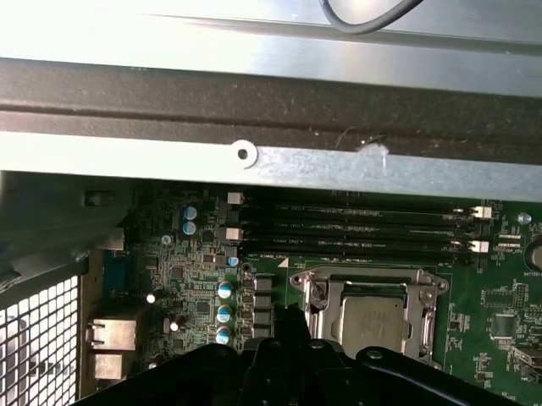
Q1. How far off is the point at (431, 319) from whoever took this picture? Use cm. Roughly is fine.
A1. 21 cm

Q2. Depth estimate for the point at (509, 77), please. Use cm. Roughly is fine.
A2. 24 cm

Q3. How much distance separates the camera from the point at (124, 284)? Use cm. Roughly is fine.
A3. 21 cm

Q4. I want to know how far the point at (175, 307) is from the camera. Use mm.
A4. 212 mm

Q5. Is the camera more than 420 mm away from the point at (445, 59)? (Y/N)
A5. N

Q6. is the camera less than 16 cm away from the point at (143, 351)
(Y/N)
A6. N

